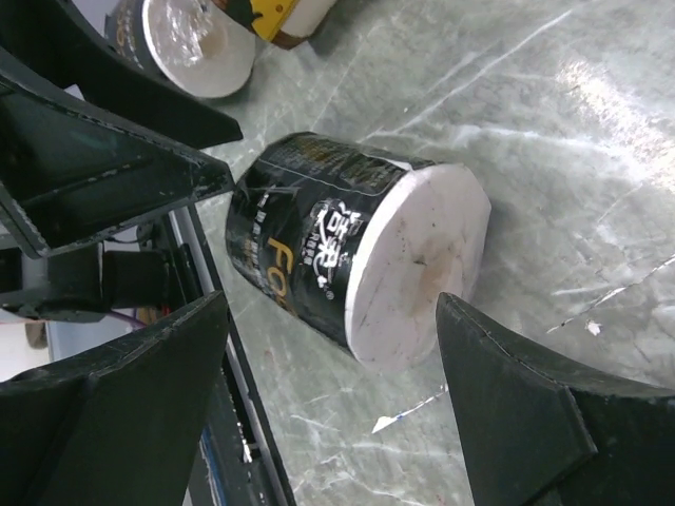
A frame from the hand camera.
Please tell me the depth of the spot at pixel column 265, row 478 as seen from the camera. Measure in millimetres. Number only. 345
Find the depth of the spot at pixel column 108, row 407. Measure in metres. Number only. 0.075
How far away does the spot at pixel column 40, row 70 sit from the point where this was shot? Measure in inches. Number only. 8.0
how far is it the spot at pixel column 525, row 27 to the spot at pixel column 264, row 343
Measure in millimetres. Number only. 289
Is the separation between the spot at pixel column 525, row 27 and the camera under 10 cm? No.
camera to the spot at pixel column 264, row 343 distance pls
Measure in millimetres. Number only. 353
